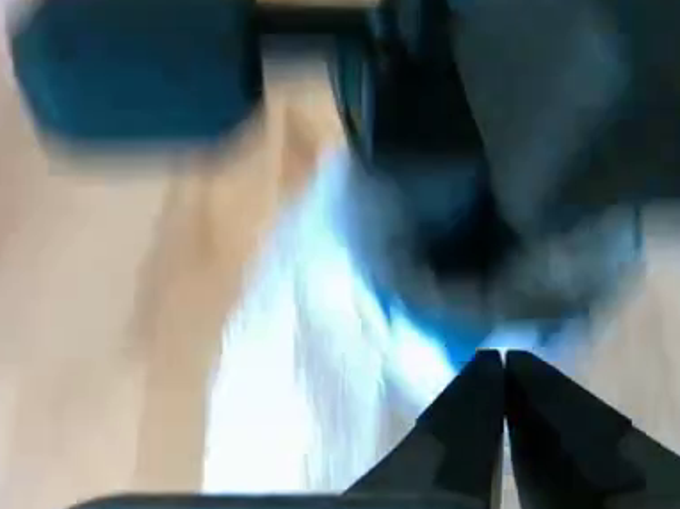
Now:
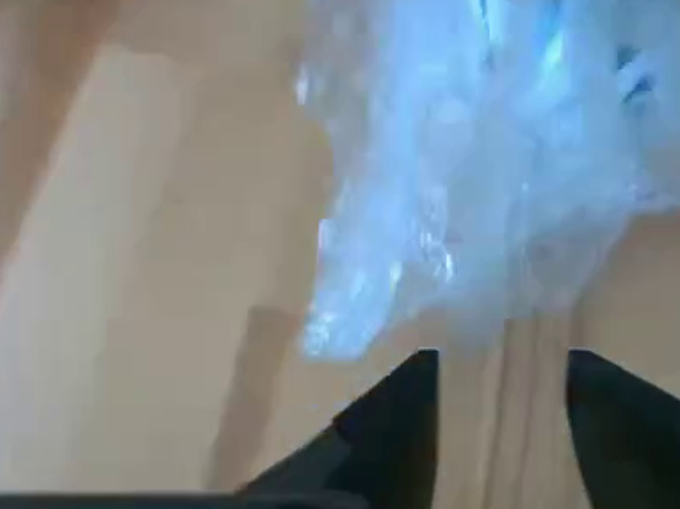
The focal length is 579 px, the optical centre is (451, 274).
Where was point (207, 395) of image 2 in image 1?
out of view
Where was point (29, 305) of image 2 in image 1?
out of view
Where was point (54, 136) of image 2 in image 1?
out of view
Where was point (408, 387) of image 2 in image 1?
on the gripper
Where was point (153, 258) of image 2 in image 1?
out of view
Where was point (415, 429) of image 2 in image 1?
on the gripper
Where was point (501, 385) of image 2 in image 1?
out of view
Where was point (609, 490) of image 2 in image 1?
on the gripper
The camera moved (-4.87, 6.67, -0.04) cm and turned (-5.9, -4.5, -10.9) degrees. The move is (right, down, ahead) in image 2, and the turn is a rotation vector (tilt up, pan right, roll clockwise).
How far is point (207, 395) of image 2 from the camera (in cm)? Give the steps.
In image 1: out of view, so can't triangulate
Depth ≈ 20.4 cm
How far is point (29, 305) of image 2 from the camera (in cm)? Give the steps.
In image 1: out of view, so can't triangulate
Depth ≈ 20.7 cm
